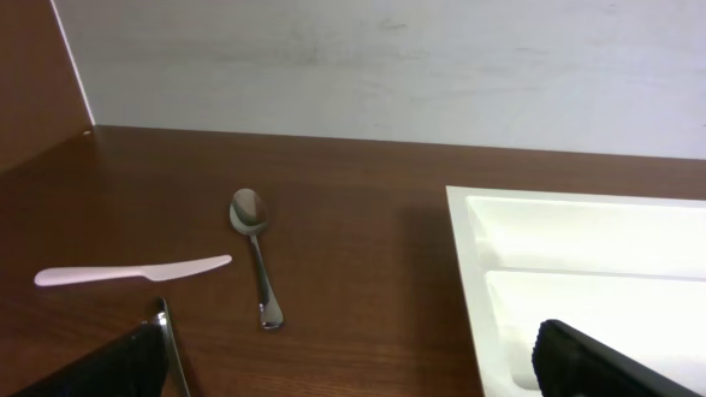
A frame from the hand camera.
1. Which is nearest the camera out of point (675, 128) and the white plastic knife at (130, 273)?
The white plastic knife at (130, 273).
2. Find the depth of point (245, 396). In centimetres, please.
Around 26.0 centimetres.
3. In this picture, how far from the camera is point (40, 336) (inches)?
Around 12.0 inches.
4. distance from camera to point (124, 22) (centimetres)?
Around 61.3 centimetres.
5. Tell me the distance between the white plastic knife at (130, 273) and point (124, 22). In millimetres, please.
Around 453 millimetres.
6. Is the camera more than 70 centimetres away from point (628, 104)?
Nope.
